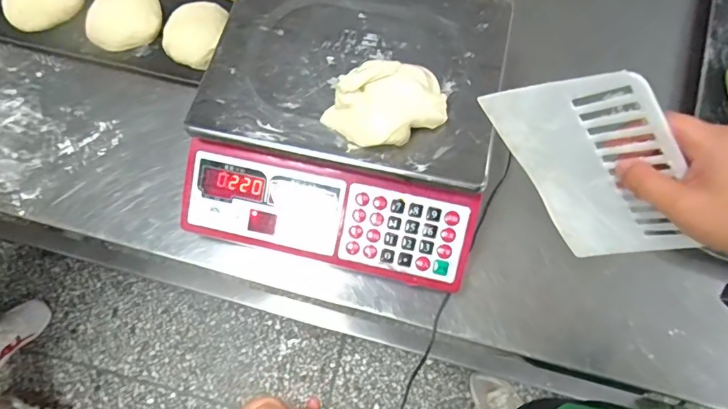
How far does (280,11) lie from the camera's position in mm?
503

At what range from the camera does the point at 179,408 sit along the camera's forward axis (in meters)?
1.191

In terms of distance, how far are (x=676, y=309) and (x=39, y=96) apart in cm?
78.9

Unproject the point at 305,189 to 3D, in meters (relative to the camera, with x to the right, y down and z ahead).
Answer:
(-0.059, -0.015, 0.477)

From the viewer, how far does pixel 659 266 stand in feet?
1.637

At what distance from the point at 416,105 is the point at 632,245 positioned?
0.211 metres

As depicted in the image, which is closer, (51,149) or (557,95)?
(557,95)

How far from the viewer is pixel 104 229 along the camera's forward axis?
0.532 m

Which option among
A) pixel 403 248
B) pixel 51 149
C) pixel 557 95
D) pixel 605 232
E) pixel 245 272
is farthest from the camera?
pixel 51 149

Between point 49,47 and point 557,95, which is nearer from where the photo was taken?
point 557,95

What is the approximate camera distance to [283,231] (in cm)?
48.6

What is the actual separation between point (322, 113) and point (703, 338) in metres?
0.443

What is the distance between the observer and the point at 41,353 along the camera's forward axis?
124.6cm

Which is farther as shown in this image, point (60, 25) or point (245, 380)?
point (245, 380)

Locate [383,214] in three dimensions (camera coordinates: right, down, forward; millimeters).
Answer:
(19, 10, 466)

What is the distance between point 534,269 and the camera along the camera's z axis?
1.652 ft

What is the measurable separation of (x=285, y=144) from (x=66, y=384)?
1.160 m

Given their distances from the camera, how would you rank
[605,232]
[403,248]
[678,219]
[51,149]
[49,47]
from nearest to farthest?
[678,219]
[605,232]
[403,248]
[51,149]
[49,47]

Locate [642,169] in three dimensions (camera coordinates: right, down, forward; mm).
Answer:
(182, -23, 308)

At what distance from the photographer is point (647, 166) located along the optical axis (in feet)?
1.006

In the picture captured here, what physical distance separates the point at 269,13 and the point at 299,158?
0.172 metres

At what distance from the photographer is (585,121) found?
320 millimetres

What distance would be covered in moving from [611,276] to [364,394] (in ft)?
2.740
